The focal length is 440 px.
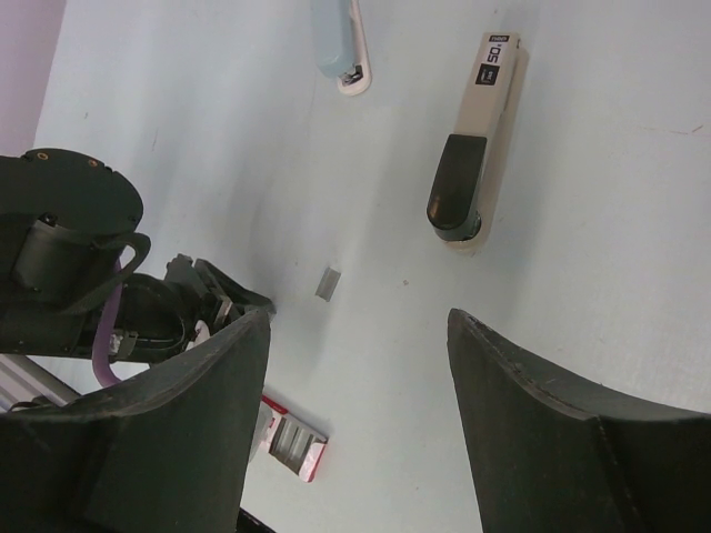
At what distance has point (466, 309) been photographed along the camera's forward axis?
1.057ft

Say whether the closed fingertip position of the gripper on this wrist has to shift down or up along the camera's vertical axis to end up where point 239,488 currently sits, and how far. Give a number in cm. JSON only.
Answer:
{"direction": "down", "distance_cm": 4.1}

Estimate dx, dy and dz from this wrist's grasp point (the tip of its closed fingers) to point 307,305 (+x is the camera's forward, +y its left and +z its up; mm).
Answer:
(235, 46, -15)

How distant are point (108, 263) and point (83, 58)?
506 millimetres

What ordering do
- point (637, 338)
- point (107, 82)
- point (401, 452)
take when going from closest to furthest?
point (637, 338), point (401, 452), point (107, 82)

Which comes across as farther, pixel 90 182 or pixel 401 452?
pixel 401 452

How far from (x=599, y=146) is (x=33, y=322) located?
1.169 feet

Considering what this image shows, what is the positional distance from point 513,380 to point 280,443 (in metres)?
0.338

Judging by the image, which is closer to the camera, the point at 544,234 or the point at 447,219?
the point at 447,219

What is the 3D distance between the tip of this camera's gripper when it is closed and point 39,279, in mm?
163

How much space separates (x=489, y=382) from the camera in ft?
0.328

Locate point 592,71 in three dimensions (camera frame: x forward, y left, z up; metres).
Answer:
(0.295, -0.159, 0.136)

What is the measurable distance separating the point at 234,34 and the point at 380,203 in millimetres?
260

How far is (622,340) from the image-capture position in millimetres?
276

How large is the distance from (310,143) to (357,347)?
0.187 m

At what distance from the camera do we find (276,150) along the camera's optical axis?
0.414 meters

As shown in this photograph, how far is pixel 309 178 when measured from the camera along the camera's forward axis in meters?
0.394

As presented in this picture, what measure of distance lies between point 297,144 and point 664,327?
32.0 centimetres

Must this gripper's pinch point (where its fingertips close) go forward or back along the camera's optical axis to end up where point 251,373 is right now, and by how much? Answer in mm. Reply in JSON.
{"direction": "back", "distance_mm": 24}

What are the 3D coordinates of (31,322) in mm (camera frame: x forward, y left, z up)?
(226, 173, -28)

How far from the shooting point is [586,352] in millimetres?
285

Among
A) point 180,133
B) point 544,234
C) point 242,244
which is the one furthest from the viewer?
point 180,133

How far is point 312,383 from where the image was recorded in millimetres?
376

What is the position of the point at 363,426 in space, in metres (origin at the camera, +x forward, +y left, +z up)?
(0.353, -0.003, -0.128)

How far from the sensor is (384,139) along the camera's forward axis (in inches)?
14.27

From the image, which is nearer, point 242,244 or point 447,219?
point 447,219

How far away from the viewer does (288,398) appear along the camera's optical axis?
15.24 inches
